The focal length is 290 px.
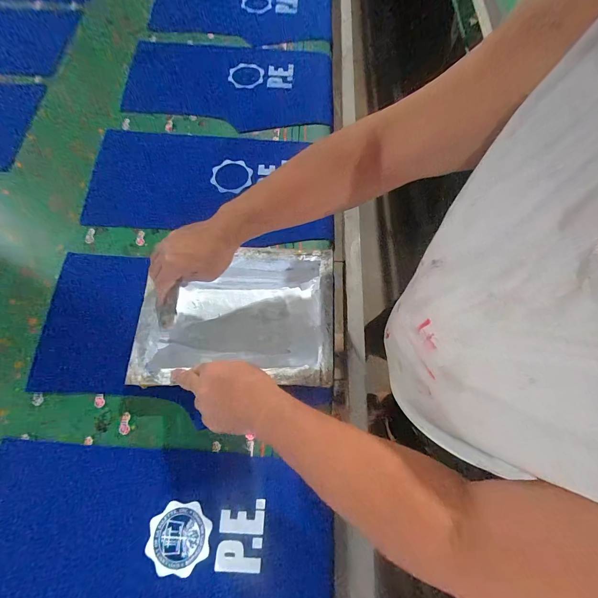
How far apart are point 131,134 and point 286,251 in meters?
0.45

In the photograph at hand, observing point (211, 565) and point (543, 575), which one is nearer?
point (543, 575)

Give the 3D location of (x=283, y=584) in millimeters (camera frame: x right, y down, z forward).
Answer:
(-21, 401, 414)

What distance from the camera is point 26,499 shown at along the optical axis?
0.45 m

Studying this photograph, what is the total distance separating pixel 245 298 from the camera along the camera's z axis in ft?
1.82

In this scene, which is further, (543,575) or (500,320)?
(500,320)

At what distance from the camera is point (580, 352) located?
197mm

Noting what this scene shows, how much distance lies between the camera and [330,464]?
30.8 centimetres

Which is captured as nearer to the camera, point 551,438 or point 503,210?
point 551,438

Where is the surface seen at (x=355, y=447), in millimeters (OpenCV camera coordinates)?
(60, 157, 312)

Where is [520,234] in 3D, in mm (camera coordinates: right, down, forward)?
(188, -55, 250)

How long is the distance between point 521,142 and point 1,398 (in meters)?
0.79

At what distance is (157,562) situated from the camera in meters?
0.42

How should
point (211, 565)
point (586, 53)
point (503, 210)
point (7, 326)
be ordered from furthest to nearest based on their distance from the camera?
point (7, 326)
point (211, 565)
point (503, 210)
point (586, 53)

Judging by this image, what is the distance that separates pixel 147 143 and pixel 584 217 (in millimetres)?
755

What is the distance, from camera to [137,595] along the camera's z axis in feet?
1.34

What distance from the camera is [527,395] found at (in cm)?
22.9

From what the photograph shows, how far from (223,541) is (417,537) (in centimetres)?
31.5

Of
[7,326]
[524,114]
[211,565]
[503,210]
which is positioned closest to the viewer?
[524,114]

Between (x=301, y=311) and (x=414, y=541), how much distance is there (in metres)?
0.36

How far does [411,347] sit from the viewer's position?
1.267 ft

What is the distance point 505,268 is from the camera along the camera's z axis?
26.2cm

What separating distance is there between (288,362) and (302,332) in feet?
0.20
